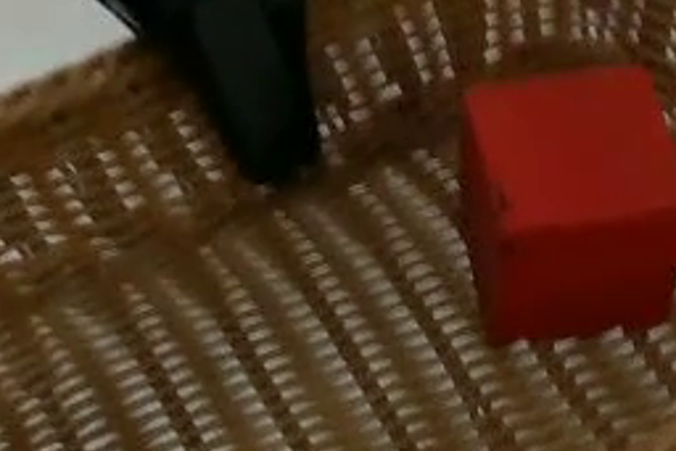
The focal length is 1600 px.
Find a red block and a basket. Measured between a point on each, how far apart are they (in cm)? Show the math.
Red block: at (576, 183), depth ≈ 49.1 cm
Basket: at (167, 433), depth ≈ 53.2 cm
Offset across the image ≈ 14.8 cm
Depth offset = 53.2 - 49.1 = 4.1 cm
Distance = √(offset across the image² + depth offset²) = √(14.8² + 4.1²) = 15.4 cm
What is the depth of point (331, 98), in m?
0.565
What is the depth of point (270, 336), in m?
0.553
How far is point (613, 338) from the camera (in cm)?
54.2
